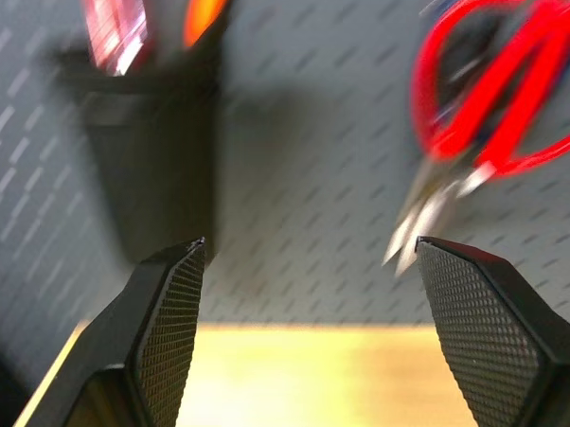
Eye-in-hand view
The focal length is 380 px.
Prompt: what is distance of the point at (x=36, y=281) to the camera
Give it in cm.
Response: 36.5cm

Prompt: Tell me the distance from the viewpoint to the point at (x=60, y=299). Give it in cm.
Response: 37.7cm

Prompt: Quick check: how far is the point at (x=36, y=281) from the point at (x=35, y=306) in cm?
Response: 4.6cm

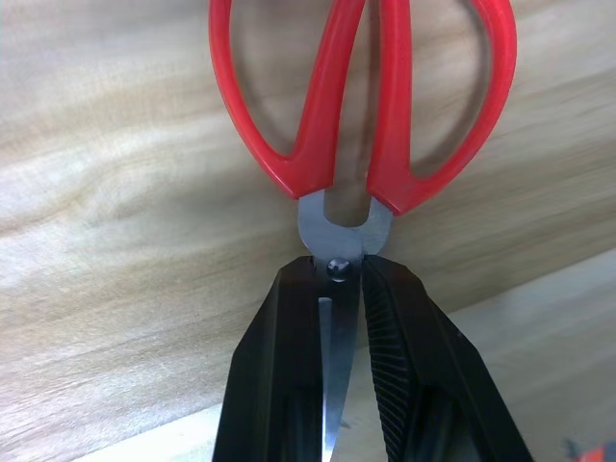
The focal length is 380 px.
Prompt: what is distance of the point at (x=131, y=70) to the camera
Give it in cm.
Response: 10.8cm

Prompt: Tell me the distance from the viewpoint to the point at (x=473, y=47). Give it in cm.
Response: 11.6cm

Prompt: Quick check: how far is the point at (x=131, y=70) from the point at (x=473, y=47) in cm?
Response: 10.3cm

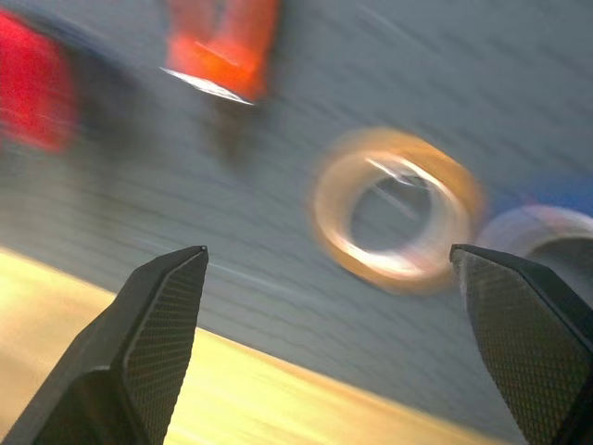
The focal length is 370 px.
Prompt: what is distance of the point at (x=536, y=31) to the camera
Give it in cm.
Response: 16.8cm

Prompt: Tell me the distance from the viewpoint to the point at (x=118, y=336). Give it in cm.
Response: 6.2cm

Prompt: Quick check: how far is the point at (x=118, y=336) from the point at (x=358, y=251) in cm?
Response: 20.6cm

